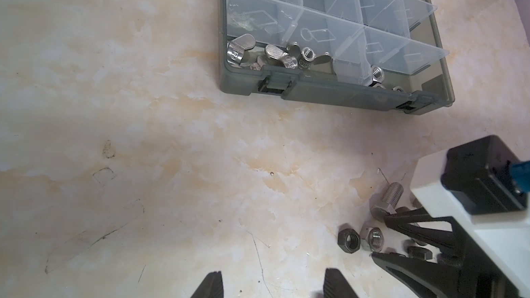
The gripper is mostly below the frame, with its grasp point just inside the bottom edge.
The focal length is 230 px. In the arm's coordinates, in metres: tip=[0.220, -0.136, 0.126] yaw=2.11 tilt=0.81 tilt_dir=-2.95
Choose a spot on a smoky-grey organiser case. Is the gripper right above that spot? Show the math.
Smoky-grey organiser case: pixel (330, 92)
Spot straight below the gripper: (223, 254)
Gap right in the picture ≈ 0.096 m
Gap up in the picture ≈ 0.149 m
Picture right, in the arm's axes = (cos(yaw), sin(yaw)) = (cos(2.11), sin(2.11)) = (-0.513, 0.858)
Picture up, in the arm's axes = (-sin(yaw), cos(yaw)) = (-0.858, -0.513)
Move = gap right · picture right + gap up · picture up = 0.096 · (-0.513, 0.858) + 0.149 · (-0.858, -0.513) = (-0.177, 0.006) m
Goal = tip + move = (0.220, -0.136) + (-0.177, 0.006) = (0.043, -0.130) m
Length of the move = √((-0.177)² + 0.006²) = 0.177 m
Lined up (within 0.02 m)? 0.177 ≥ 0.02, so no
